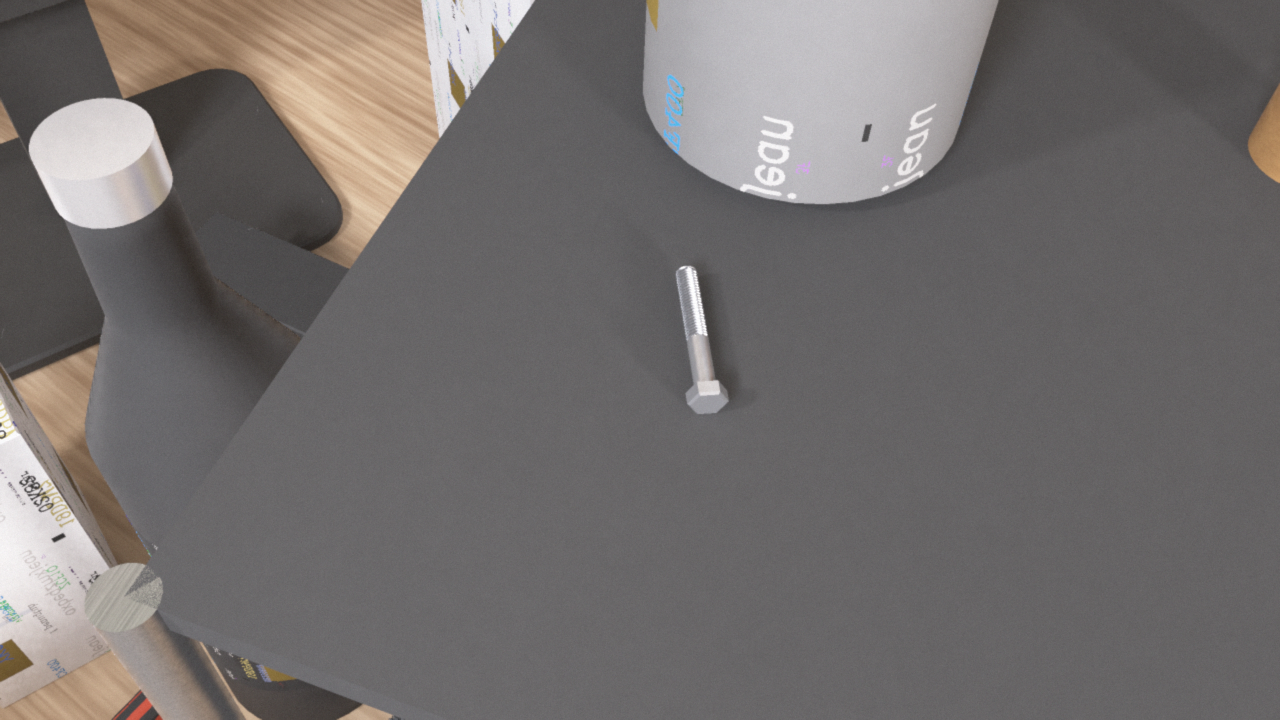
Operator: Less than 20 inches from the camera: is that where the bolt seen at [698, 345] is?
A) No
B) Yes
Robot: B
Operator: depth check: the spot at [278, 691] beyond the spot at [812, 221]?
A) No
B) Yes
Robot: B
Operator: What's the distance from my viewpoint to the spot at [377, 716]?
A) 20.7 inches
B) 10.6 inches
C) 14.8 inches
D) 7.5 inches
Robot: A
Operator: What is the true 3D distance from the bolt seen at [698, 345] to the spot at [812, 221]?
A) 2.1 inches
B) 0.4 inches
C) 1.2 inches
D) 0.7 inches
Robot: A
Operator: What's the depth to the spot at [726, 306]?
A) 11.1 inches
B) 2.4 inches
C) 5.2 inches
Robot: A
Operator: Which one's further back, the spot at [459, 69] or the spot at [1028, 639]?
A) the spot at [1028, 639]
B) the spot at [459, 69]
Robot: B
Operator: Please tell me the depth of the spot at [87, 337] as seen from the camera.
A) 25.0 inches
B) 45.2 inches
Robot: A
Operator: I want to know how far the spot at [1028, 639] is from the spot at [726, 306].
A) 3.9 inches
B) 7.6 inches
C) 14.9 inches
Robot: A
